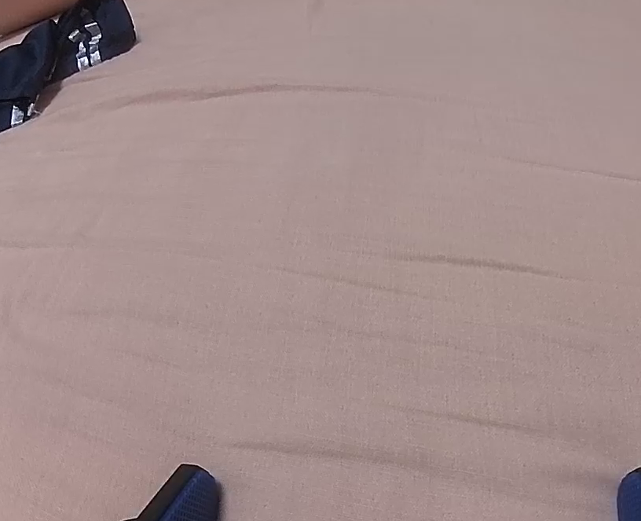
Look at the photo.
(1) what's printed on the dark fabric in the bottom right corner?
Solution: the dark fabric with the silvery marks is actually in the top left corner, not the bottom right.
(2) distance the point at (415, 341) and the pink sheet at (422, 184)
In m, please. A rough figure will do.
Solution: 0.07 m.
(3) the depth at the pink sheet at (422, 184) in m? A rough figure will do.
Solution: 0.18 m.
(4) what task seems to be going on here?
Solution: it's not clear, but the gripper is open over a mostly bare cloth surface, maybe before or after handling something.
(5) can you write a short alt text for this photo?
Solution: a wrinkled pinkish-beige cloth with blue gripper tips at the bottom edge and dark fabric with silvery marks in the top left corner.
(6) Need depth of the point at (241, 106) from the camera. In m, please. A rough figure will do.
Solution: 0.24 m.
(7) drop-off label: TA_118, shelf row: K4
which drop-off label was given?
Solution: TA_118
